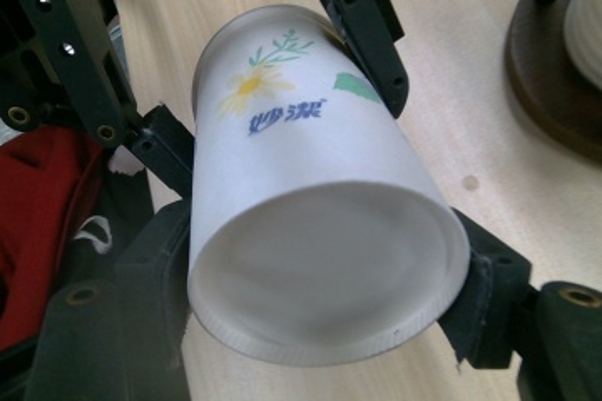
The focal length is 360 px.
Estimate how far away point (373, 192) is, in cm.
5.4
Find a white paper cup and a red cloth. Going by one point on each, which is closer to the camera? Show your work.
White paper cup: pixel (330, 249), depth ~ 6.2 cm
Red cloth: pixel (7, 196), depth ~ 26.5 cm
Depths: 6.2 < 26.5
Closer: white paper cup
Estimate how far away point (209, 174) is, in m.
0.065
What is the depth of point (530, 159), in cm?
14.2
